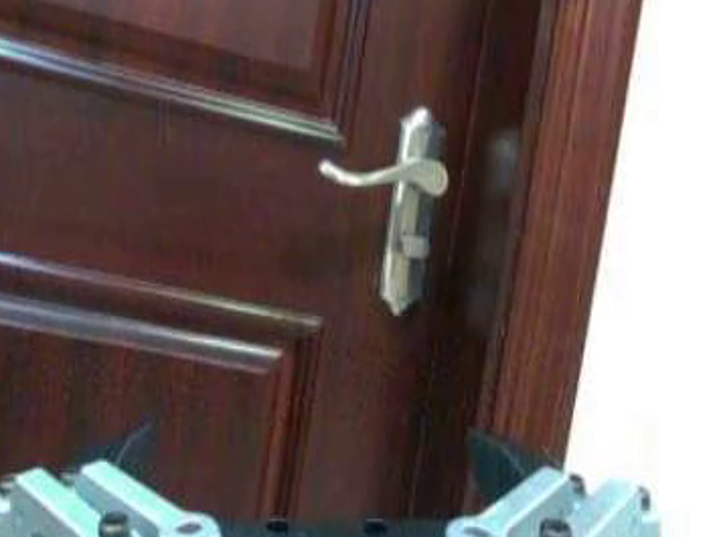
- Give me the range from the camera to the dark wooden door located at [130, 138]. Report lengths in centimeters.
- 58.4 centimeters.
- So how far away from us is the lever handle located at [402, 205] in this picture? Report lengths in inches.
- 26.0 inches.
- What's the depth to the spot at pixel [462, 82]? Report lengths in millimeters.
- 669 millimeters.
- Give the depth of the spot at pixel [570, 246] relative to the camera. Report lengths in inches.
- 23.5 inches.
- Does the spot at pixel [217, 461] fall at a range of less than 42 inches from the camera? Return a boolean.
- True
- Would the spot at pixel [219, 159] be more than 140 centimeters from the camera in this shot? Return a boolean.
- False
